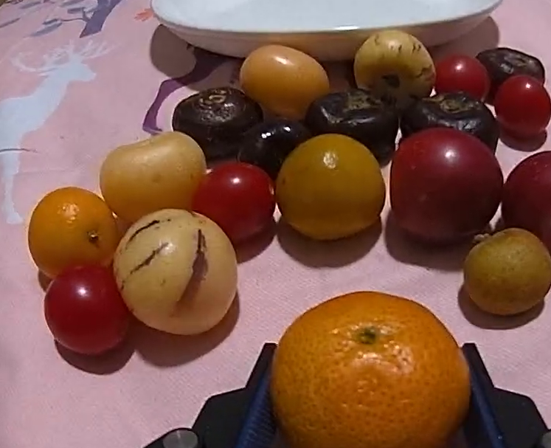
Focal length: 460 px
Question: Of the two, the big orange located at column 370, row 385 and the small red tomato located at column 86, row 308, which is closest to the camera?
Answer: The big orange.

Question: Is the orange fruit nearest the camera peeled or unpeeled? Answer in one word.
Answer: Unpeeled

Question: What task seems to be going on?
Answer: The gripper seems to be picking up or moving an orange fruit among other pieces of produce.

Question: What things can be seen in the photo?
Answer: There are red, yellow, orange, brown and dark fruits, a white dish, a pink patterned cloth and part of a gripper.

